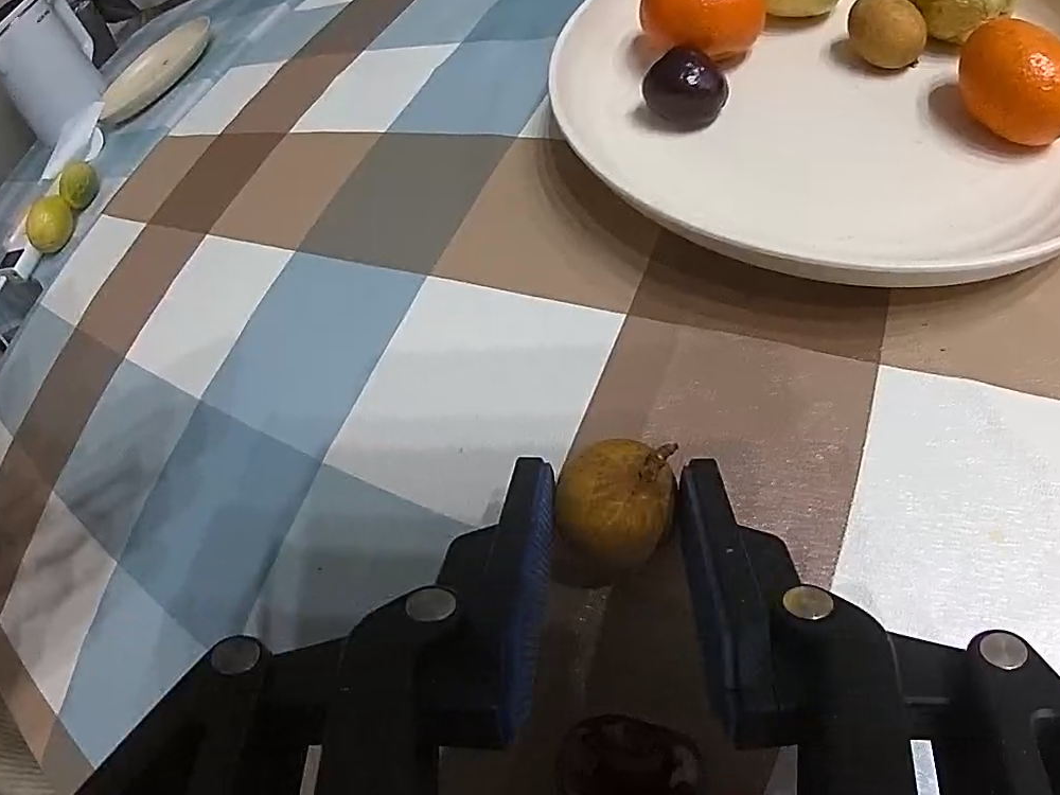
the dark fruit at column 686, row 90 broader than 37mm No.
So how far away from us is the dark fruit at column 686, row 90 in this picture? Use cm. 20.0cm.
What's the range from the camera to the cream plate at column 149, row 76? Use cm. 67.1cm.
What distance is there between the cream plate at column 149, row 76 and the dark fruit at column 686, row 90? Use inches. 33.3in.
